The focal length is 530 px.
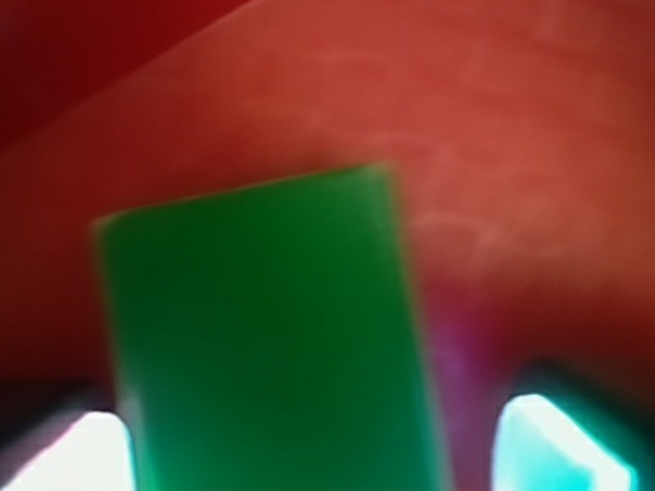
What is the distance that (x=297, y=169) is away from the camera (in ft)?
0.21

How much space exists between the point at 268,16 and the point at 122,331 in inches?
1.57

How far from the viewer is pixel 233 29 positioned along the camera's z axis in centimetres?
6.1

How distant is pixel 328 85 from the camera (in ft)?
0.21

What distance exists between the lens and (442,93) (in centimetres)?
6.6

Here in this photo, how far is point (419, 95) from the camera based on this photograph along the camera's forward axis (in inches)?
2.58

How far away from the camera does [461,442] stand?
0.230ft

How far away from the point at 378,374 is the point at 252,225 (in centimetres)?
1.8

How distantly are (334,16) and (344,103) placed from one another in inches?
0.42

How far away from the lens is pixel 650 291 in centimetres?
7.2

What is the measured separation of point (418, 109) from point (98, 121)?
39mm

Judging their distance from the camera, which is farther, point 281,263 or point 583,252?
point 583,252

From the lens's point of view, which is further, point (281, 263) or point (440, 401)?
point (440, 401)

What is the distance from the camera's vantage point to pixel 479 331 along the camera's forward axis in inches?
2.72

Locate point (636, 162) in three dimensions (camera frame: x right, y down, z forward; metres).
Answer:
(0.041, -0.011, 0.070)

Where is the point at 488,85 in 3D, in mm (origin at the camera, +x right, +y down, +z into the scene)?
(20, -20, 67)

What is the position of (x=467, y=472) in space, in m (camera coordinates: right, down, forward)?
(0.018, 0.030, 0.071)

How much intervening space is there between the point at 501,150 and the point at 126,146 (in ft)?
0.15

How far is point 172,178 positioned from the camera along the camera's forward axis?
0.06m

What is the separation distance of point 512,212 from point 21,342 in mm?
62
